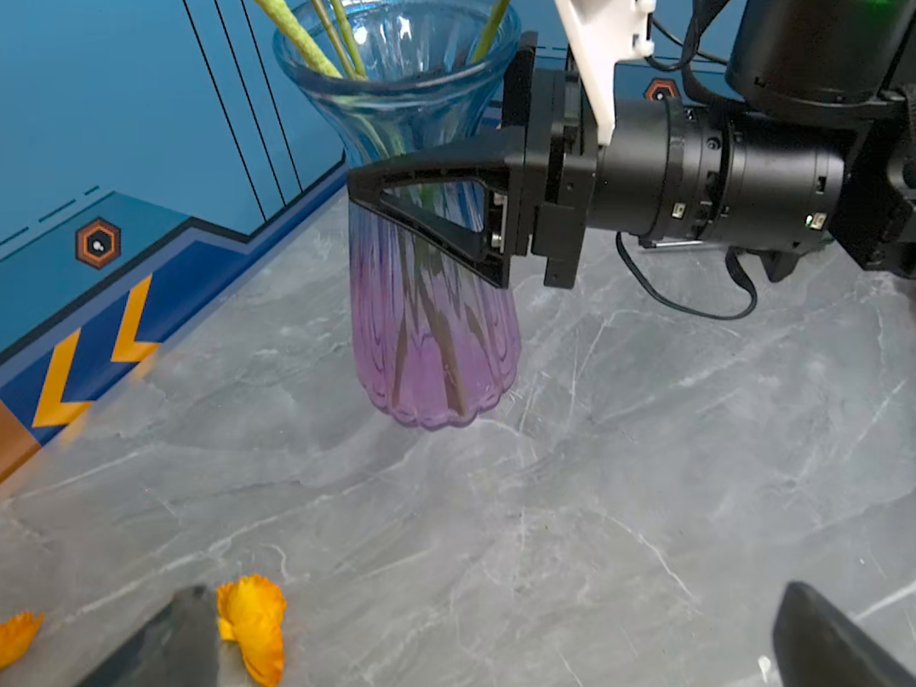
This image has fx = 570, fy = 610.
(1) Operator question: is the stem @ x=340, y=21 on the right of the gripper? (yes/no)
Solution: no
(2) Quick check: fingertips to the stem @ x=340, y=21, along the approach axis, how far?
Solution: About 208 millimeters along the axis.
